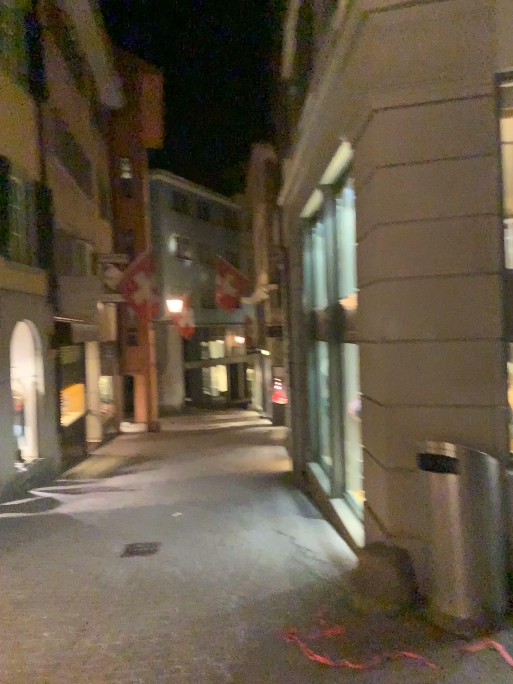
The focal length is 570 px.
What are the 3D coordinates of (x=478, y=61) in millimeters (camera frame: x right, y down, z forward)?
(1548, -1897, 3945)

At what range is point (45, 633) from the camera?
3.98 m

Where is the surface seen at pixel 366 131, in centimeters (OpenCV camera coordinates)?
(83, -153, 427)

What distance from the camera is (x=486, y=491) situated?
3650 millimetres

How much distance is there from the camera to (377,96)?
422 centimetres

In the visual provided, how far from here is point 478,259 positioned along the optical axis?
13.2ft

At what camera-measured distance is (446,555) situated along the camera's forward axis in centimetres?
358

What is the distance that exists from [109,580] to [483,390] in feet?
11.6

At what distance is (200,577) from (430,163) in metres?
3.87

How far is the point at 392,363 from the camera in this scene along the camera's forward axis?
427 centimetres

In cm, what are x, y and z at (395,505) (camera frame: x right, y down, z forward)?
(105, 128, 427)

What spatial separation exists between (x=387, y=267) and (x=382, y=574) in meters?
2.20

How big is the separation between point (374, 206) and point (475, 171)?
2.40ft

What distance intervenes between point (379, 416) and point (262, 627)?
1722 mm

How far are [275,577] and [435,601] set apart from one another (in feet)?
5.04

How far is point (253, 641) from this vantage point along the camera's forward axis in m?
3.68

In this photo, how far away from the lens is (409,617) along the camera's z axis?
3.83 meters

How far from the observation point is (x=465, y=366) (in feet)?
13.3
